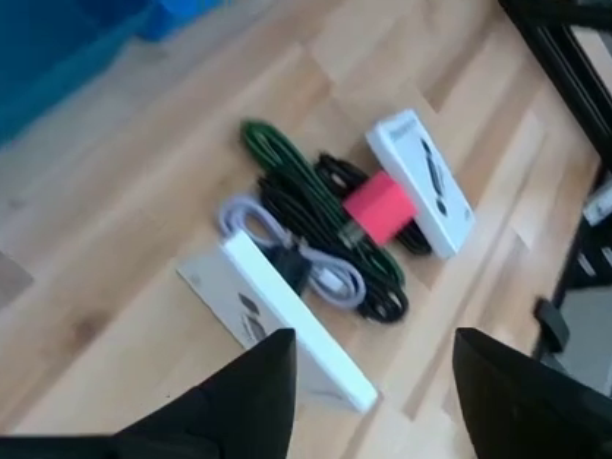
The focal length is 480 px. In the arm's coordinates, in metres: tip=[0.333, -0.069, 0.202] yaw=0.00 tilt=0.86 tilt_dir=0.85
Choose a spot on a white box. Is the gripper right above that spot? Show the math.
White box: at (400, 141)
Going straight down, the gripper lands at: (136, 375)
Offset right in the image: about 0.167 m
Offset up in the image: about 0.181 m
Image right, in the arm's axes = (cos(yaw), sin(yaw)) = (cos(0.00), sin(0.00)) = (1.000, 0.000)
Image up, in the arm's axes = (-sin(yaw), cos(yaw)) = (0.000, 1.000)
Move = offset right * image right + offset up * image up = 0.167 * (1.000, 0.000) + 0.181 * (0.000, 1.000) = (0.167, 0.181) m
Goal = tip + move = (0.333, -0.069) + (0.167, 0.181) = (0.500, 0.112) m
Length of the move = sqrt(0.167^2 + 0.181^2) = 0.246 m
Lined up (within 0.02 m)? 0.246 >= 0.02, so no
